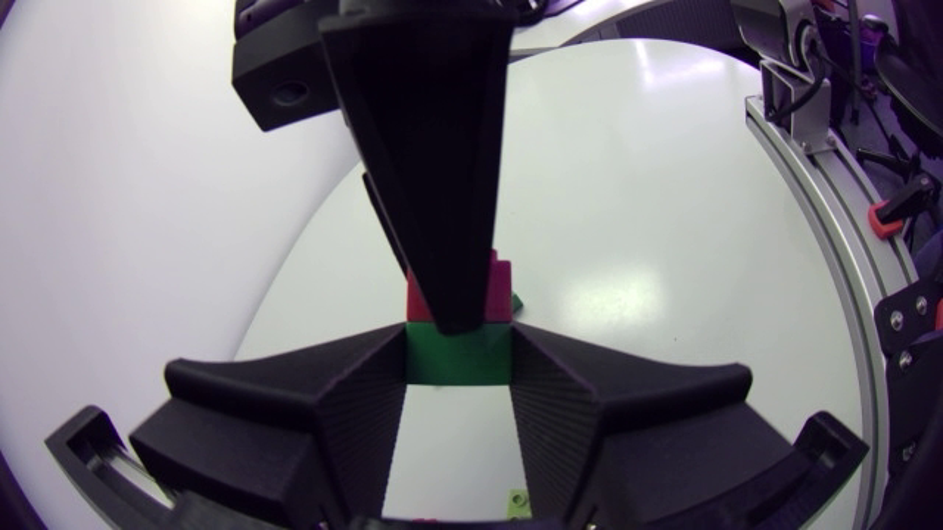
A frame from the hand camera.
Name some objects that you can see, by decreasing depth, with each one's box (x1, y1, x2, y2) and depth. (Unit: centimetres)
red block: [485, 261, 513, 322]; 10.3 cm
red block: [407, 271, 433, 322]; 10.1 cm

